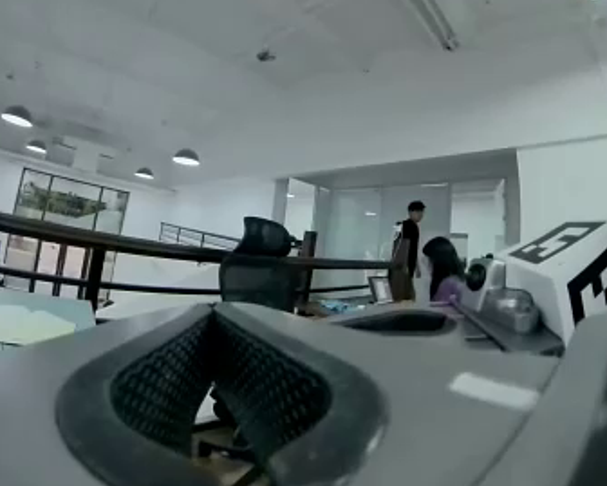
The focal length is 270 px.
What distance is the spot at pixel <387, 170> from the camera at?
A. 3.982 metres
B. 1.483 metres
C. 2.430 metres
A.

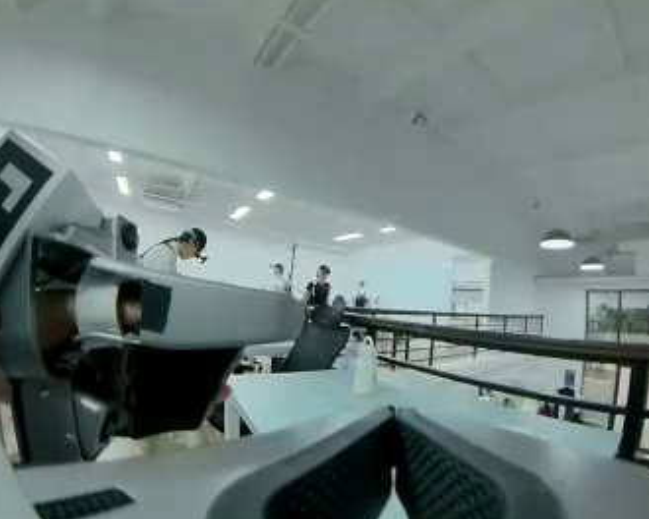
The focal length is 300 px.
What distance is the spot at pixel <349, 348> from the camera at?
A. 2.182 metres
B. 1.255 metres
B.

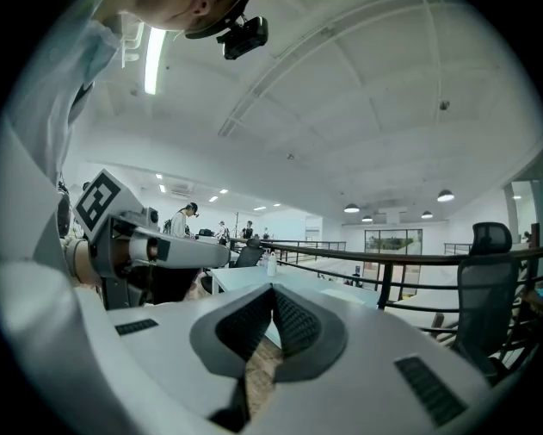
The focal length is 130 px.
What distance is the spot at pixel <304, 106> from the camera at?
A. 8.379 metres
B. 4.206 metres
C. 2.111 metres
C.

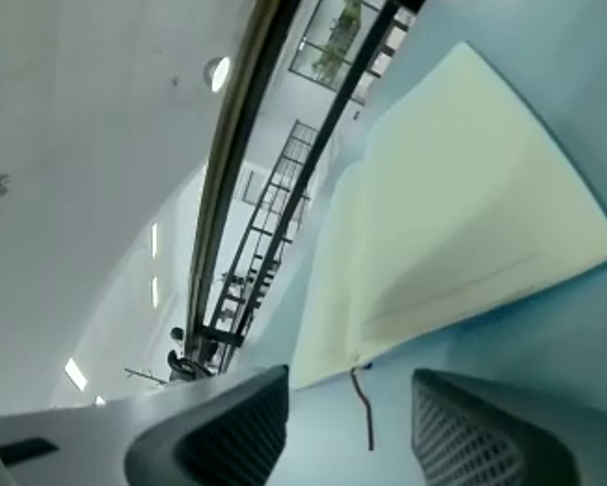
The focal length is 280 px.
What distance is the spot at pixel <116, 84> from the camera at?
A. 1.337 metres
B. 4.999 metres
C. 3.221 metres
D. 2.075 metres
C.

